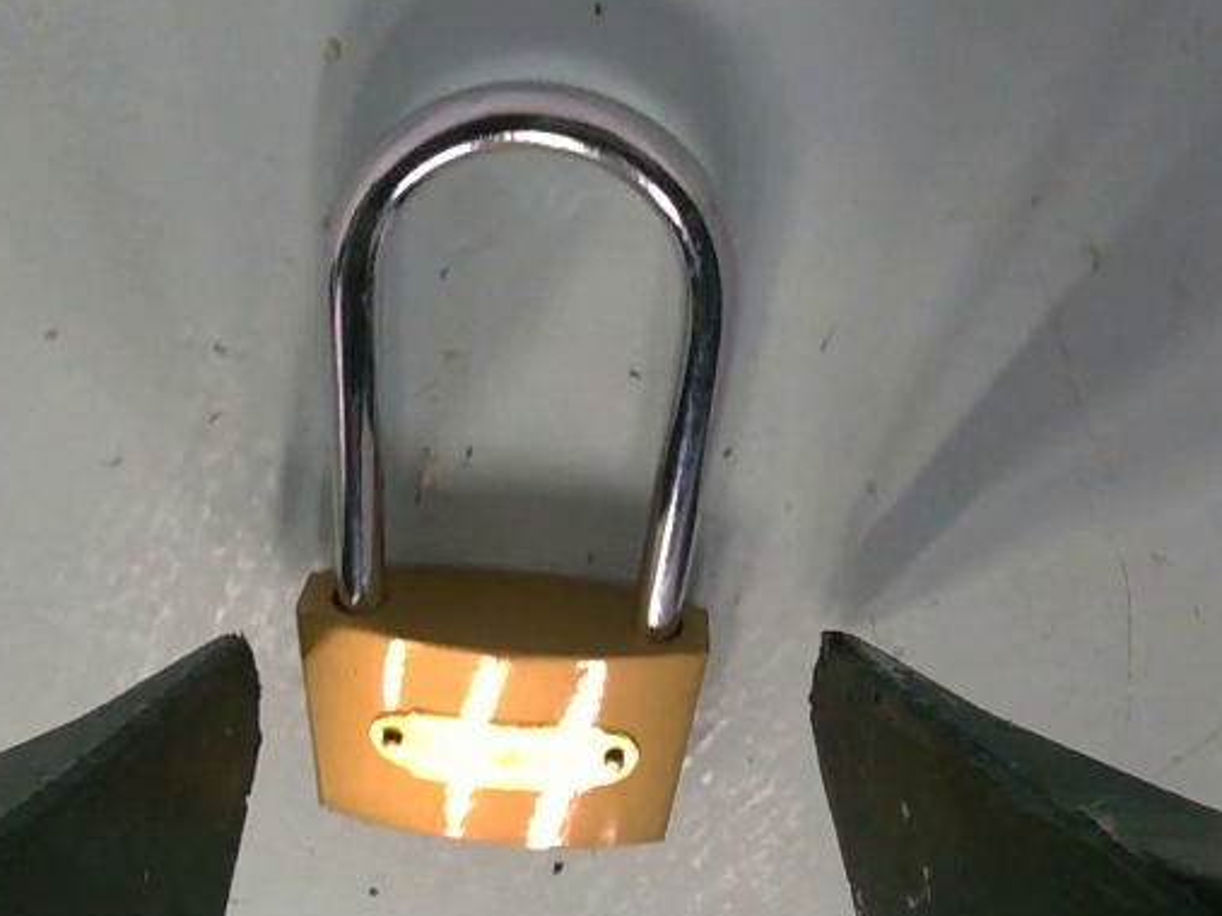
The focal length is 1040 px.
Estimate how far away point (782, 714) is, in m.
0.165
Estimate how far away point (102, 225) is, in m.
0.120
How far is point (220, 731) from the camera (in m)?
0.128
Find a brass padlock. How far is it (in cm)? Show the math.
Location: (497, 683)
Edge pixels: (339, 455), (700, 475)
Apparent span = √((700 - 339)² + (475 - 455)²) = 362 px
Actual span ≈ 4.7 cm
Distance from the camera = focal length · actual span / apparent span = 1040 · 4.7 / 362 = 13.5 cm
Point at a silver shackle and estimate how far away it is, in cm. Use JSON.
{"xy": [519, 116], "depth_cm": 10.8}
